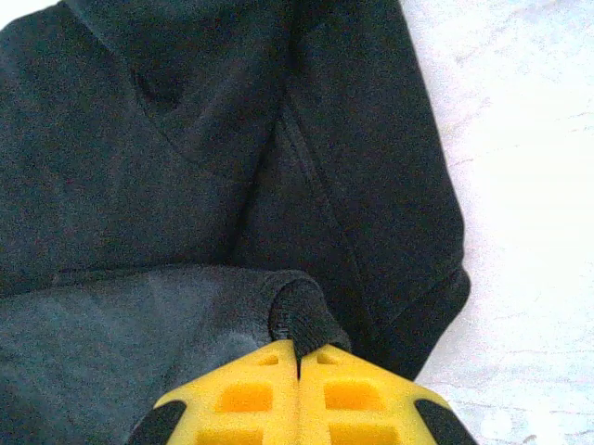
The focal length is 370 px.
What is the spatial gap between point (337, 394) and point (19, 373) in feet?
0.691

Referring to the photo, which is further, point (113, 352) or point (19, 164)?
point (19, 164)

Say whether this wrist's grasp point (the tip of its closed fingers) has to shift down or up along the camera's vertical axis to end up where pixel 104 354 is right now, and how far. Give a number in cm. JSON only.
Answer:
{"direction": "down", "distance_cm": 3.1}

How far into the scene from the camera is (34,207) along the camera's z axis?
7.99 inches

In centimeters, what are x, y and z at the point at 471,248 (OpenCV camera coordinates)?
(8.0, 1.1, 16.3)

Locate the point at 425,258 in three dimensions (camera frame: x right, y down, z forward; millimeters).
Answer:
(60, 15, 164)

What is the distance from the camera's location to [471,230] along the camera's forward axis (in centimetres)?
16.3

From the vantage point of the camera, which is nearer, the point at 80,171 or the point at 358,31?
the point at 358,31

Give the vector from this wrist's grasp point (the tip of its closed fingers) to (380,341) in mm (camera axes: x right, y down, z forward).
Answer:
(40, 20, 76)

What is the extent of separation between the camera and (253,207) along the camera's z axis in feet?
0.625

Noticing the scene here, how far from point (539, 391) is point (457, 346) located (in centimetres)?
3.8

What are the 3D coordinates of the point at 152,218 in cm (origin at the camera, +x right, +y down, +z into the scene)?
(-7.2, -0.3, 18.6)

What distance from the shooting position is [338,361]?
0.078 meters

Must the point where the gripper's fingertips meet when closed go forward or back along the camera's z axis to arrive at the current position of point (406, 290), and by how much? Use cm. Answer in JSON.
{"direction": "forward", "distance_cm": 7.3}

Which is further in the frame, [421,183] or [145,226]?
[145,226]

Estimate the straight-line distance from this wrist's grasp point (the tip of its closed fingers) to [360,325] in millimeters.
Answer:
87

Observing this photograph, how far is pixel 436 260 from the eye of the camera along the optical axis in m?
0.162

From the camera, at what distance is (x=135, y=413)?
0.186 metres

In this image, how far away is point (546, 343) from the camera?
157mm

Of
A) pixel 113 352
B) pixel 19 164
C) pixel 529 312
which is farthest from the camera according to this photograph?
pixel 19 164

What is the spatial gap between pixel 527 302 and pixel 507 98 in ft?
0.292

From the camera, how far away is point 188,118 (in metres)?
0.181

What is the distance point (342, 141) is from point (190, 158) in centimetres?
7.5

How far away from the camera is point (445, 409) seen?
0.061 m

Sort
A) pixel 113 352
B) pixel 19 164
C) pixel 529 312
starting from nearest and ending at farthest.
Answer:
pixel 529 312 < pixel 113 352 < pixel 19 164

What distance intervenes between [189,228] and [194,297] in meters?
0.045

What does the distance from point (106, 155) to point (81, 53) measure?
58 millimetres
